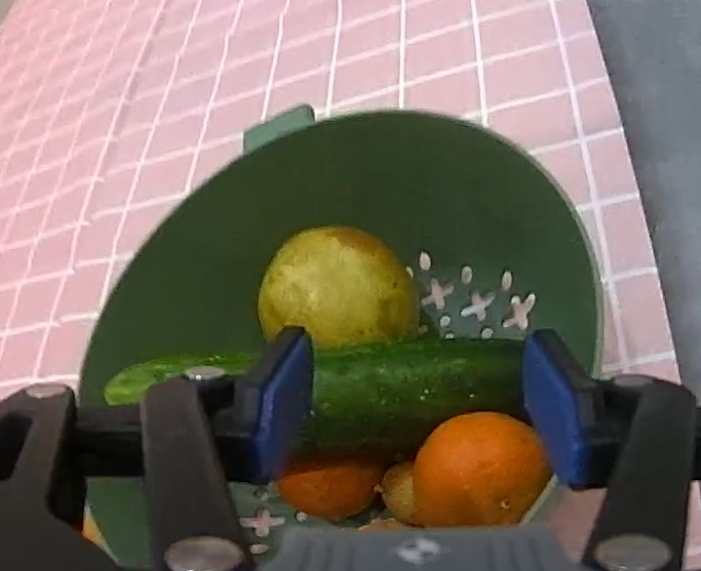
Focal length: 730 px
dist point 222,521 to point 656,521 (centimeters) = 4.2
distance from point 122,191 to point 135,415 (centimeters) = 40.1
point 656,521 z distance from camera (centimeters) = 6.5
